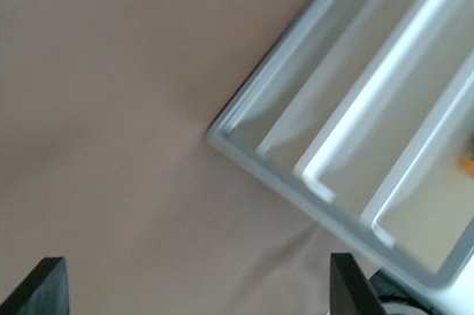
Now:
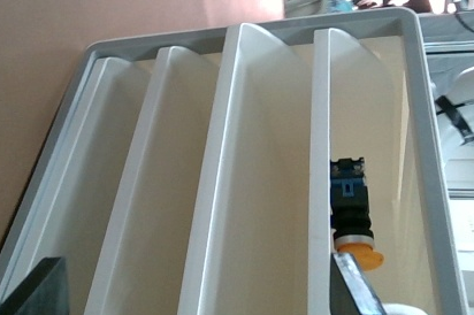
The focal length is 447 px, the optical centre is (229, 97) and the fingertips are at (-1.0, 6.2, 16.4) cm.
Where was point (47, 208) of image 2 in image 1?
[280, 61]
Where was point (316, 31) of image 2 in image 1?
out of view
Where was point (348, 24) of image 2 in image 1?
out of view
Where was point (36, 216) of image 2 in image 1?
[272, 64]
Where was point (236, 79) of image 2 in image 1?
out of view
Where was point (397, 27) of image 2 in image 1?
out of view
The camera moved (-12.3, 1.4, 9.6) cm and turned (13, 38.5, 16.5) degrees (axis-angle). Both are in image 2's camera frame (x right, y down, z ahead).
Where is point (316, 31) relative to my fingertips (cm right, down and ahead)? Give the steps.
Same point in image 1: out of view, so can't triangulate
Depth ≈ 34.3 cm
Right of the camera = (x - centre x) * depth / focal length = (316 - 229) * 34.3 / 447 = 6.7 cm
Down from the camera = (y - centre y) * depth / focal length = (31 - 97) * 34.3 / 447 = -5.1 cm
From the fingertips = (right, down, depth) - fingertips = (6.7, -5.1, 34.3) - (-1.0, 6.2, 16.4) = (7.7, -11.3, 17.9) cm
Between the fingers? no
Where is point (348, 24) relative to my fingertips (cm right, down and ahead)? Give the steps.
Same point in image 1: out of view, so can't triangulate
Depth ≈ 34.6 cm
Right of the camera = (x - centre x) * depth / focal length = (348 - 229) * 34.6 / 447 = 9.2 cm
Down from the camera = (y - centre y) * depth / focal length = (24 - 97) * 34.6 / 447 = -5.7 cm
From the fingertips = (right, down, depth) - fingertips = (9.2, -5.7, 34.6) - (-1.0, 6.2, 16.4) = (10.2, -11.9, 18.2) cm
Between the fingers? no
